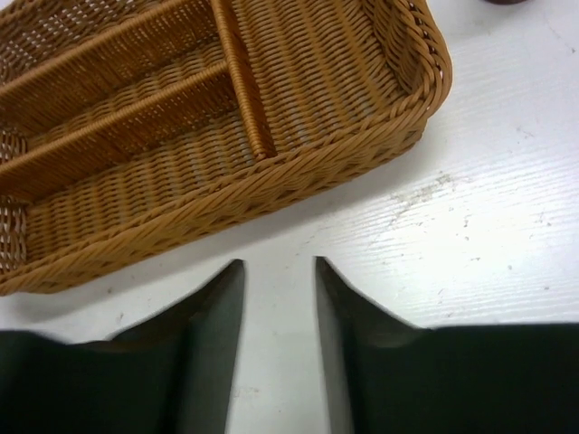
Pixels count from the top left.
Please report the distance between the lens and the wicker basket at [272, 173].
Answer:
around 21.8 centimetres
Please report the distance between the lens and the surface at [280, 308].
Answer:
around 25.9 centimetres
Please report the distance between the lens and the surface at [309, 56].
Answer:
around 29.8 centimetres
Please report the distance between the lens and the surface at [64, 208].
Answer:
around 33.2 centimetres
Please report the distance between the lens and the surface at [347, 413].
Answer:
around 6.8 centimetres
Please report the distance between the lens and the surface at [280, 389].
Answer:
around 24.4 centimetres
